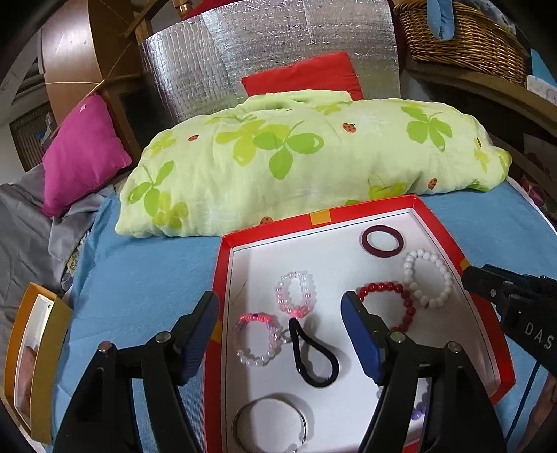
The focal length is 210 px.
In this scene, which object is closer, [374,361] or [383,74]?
[374,361]

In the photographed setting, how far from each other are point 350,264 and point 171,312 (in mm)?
224

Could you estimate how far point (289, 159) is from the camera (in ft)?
0.838

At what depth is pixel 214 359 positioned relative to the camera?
167 mm

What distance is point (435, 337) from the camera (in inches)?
5.57

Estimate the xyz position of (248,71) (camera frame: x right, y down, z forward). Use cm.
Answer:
(-11.4, -63.8, 62.3)

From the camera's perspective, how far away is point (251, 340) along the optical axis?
0.619ft

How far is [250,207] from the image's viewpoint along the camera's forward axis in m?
0.277

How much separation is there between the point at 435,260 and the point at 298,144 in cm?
21.7

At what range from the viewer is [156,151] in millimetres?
337

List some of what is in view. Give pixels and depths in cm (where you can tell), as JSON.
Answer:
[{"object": "pale pink bead bracelet", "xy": [296, 294]}, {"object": "black hair tie", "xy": [313, 355]}, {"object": "green leaf-print pillow", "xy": [306, 156], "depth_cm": 25.0}, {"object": "magenta cushion", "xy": [81, 153]}, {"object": "maroon ring", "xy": [382, 240]}, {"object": "yellow box", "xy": [35, 352]}]

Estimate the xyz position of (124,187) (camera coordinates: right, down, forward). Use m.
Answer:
(-0.292, -0.099, 0.319)

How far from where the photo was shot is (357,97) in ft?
1.912

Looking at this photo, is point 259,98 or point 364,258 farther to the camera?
point 259,98

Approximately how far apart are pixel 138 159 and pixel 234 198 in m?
0.663

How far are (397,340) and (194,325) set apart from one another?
0.084 metres

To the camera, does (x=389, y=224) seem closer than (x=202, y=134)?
Yes

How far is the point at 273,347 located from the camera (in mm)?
179
